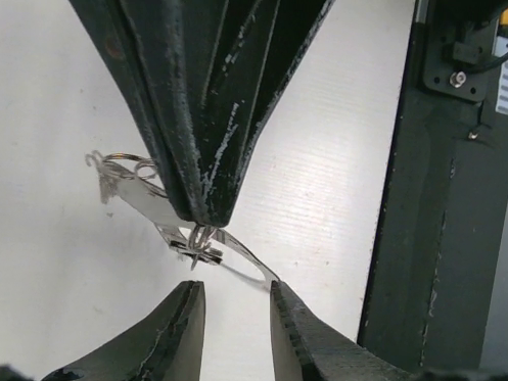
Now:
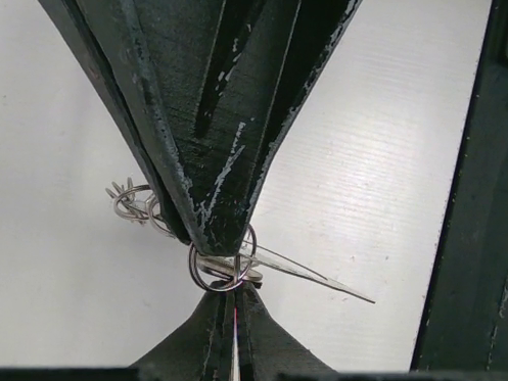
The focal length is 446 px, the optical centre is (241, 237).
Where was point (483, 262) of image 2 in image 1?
[413, 265]
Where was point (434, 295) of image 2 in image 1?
[371, 297]
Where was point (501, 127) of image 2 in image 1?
[422, 145]
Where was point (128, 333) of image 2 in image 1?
[79, 341]
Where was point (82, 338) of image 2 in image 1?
[31, 348]
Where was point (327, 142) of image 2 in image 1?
[270, 156]
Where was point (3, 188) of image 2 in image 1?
out of view
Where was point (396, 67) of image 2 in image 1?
[329, 90]
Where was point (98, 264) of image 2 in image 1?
[49, 272]
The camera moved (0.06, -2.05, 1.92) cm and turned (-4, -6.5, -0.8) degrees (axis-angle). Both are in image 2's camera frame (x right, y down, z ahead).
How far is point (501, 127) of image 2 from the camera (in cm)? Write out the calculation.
Match in image 1: (422, 145)
Lens distortion: small
Without the rotation = (422, 145) rotated by (4, 6.5, 0.8) degrees = (490, 109)
Shift in y = 109 - 127 = -18 px
Pixels from centre = 109 - 237 = -128 px
Depth = (focal length * move down - pixels from centre * move ahead) / shift = (446 * (-2.05) - (-128) * 1.92) / (-18) = (-914.3 - (-245.76)) / (-18) = -668.54 / (-18) = 37.1 cm
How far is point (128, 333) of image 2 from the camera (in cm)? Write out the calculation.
Match in image 1: (79, 341)
Lens distortion: small
Without the rotation = (79, 341) rotated by (4, 6.5, 0.8) degrees = (135, 304)
Shift in y = 304 - 333 = -29 px
Pixels from centre = 304 - 237 = 67 px
Depth = (focal length * move down - pixels from centre * move ahead) / shift = (446 * (-2.05) - 67 * 1.92) / (-29) = (-914.3 - 128.64) / (-29) = -1042.94 / (-29) = 36.0 cm
